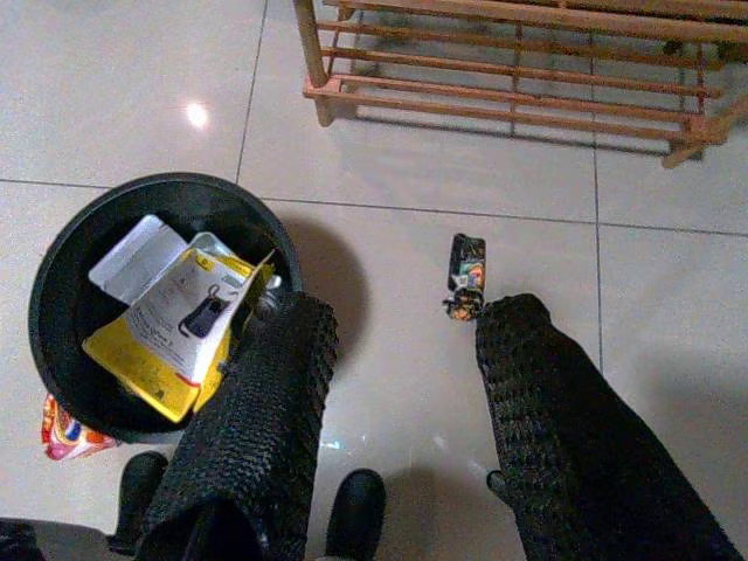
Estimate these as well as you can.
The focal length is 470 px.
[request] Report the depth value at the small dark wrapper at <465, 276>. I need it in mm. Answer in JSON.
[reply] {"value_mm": 660}
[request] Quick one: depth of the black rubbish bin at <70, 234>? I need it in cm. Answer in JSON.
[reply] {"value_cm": 46}
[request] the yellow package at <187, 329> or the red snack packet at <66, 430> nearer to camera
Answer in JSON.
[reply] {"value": "yellow package"}
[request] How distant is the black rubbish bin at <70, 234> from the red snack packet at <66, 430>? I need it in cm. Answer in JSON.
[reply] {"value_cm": 32}
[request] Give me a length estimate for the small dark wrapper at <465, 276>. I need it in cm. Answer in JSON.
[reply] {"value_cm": 12}
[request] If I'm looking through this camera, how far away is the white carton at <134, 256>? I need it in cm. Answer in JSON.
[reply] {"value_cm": 52}
